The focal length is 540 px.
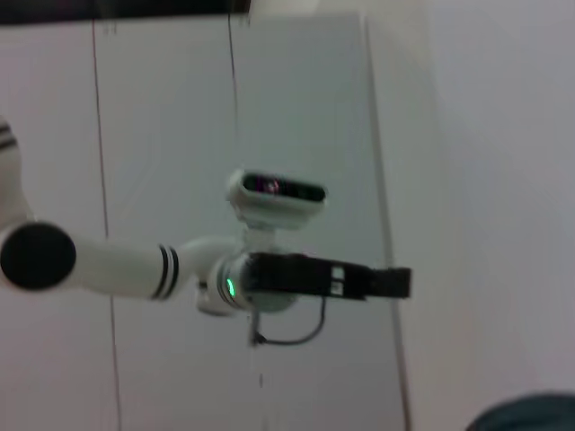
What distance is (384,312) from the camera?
1.387 metres

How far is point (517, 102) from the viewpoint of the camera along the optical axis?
2.467 ft

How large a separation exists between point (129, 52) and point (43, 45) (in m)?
0.226

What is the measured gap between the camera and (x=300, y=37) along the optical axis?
1.417 meters

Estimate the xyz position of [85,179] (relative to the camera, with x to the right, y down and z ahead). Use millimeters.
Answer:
(-531, -97, 1401)

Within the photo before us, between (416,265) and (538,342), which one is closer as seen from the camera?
(538,342)

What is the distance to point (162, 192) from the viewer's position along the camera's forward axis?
1.402 m

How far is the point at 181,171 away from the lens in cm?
140.6

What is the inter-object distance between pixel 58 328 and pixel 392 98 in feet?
3.257

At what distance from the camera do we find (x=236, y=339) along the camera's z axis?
138.7 cm

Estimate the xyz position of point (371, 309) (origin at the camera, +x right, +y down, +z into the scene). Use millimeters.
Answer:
(199, 236, 1388)

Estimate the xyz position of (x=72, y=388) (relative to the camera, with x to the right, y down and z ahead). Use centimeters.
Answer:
(-55.3, 42.9, 137.4)

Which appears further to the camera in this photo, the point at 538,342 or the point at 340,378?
the point at 340,378

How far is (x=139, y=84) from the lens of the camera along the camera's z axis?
4.654ft

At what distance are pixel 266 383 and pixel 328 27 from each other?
92.5 cm

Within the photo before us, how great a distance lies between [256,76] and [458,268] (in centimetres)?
74.3

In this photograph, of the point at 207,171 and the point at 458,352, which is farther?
the point at 207,171

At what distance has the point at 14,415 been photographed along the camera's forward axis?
1364mm

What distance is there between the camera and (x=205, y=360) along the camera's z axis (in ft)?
4.538

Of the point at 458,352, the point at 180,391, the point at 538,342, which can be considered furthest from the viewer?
the point at 180,391

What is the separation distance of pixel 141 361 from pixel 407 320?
66.9cm

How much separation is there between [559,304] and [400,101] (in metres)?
0.602

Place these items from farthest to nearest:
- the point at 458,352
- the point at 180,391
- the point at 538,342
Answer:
the point at 180,391 → the point at 458,352 → the point at 538,342
